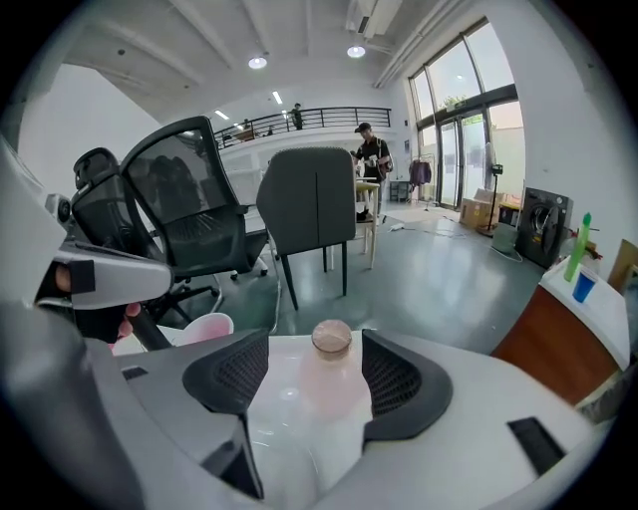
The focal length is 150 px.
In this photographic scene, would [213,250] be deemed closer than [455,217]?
Yes

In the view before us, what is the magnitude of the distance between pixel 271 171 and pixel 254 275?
1046mm

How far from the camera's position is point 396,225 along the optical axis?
6.551 ft

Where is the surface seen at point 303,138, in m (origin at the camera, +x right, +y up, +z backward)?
(-0.409, 3.427, -3.765)

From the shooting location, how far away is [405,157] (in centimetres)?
350.8

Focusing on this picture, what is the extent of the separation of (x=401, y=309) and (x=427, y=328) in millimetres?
179

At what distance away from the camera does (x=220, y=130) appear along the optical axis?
340.5 centimetres

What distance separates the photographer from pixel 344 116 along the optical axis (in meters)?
3.478

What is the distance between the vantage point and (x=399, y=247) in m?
1.459

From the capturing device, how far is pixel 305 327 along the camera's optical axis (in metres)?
0.764

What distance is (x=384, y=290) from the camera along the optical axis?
3.087 ft

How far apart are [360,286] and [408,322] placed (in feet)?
1.302

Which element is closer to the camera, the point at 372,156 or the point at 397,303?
the point at 397,303

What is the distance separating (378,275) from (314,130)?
4.622m

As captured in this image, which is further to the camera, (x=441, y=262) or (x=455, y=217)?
(x=455, y=217)

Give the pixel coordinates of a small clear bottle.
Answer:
(329, 383)

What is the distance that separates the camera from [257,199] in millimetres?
562

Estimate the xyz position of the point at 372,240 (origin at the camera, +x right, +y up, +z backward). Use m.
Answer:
(0.422, 0.112, -1.112)
